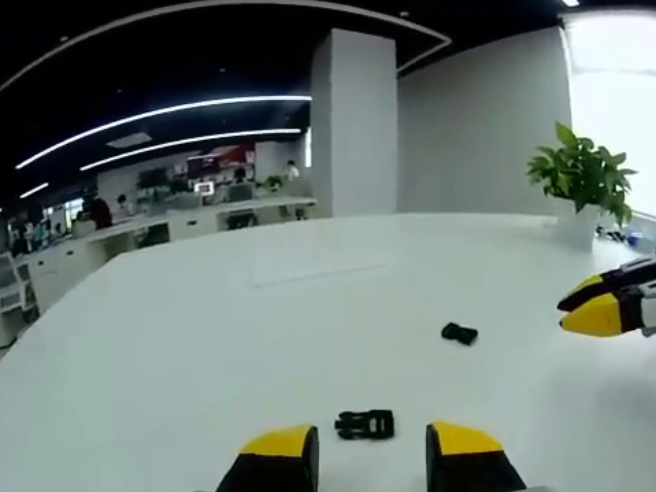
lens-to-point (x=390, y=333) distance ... 8.6 inches
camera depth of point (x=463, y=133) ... 101.2 inches
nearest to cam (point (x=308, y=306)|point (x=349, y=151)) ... Point (x=308, y=306)
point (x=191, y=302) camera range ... 11.8 inches
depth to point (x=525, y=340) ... 7.3 inches
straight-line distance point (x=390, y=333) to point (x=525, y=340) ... 4.5 inches
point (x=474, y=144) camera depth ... 96.9 inches
